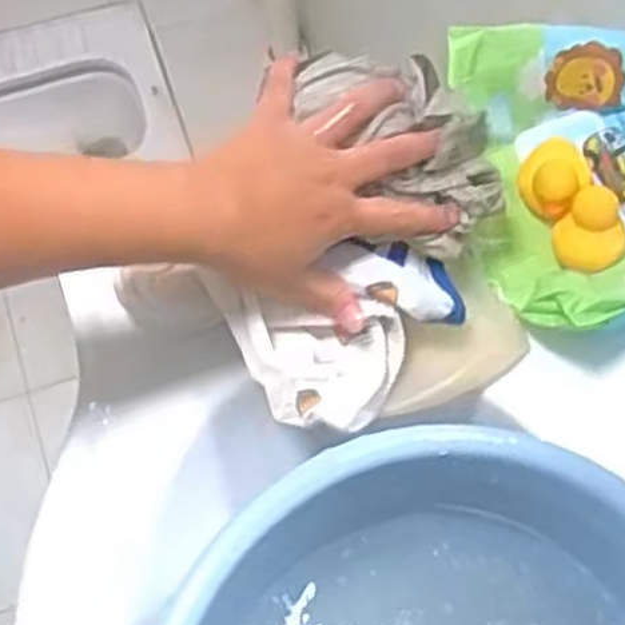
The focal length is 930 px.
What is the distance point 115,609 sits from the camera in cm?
54.1

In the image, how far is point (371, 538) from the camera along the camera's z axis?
22.12 inches

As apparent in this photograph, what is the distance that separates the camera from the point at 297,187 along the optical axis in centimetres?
49.4

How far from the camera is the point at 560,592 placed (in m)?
0.552

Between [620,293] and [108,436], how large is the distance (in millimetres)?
321

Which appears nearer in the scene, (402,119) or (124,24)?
(402,119)

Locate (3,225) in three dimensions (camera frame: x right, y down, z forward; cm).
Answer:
(-13.5, -3.8, 41.3)

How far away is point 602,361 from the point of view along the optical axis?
0.596 metres

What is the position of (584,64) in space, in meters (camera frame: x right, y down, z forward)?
(0.178, -0.162, 0.604)

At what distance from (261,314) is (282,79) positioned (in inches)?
5.27

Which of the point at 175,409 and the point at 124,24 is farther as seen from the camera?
the point at 124,24

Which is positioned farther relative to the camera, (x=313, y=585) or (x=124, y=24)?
(x=124, y=24)

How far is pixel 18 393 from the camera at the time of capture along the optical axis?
145.9 centimetres

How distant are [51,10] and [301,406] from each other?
168.4 centimetres

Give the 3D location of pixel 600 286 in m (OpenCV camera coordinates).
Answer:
(0.173, -0.015, 0.550)

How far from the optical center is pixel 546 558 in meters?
0.556

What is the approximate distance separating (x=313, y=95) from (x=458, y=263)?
0.482 feet

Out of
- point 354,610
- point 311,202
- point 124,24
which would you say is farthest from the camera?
point 124,24

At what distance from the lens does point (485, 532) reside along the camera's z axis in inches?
22.03

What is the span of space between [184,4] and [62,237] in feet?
5.154

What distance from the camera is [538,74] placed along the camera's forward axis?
603mm

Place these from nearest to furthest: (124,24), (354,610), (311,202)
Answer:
(311,202) → (354,610) → (124,24)

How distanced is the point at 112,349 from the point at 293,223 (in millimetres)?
156
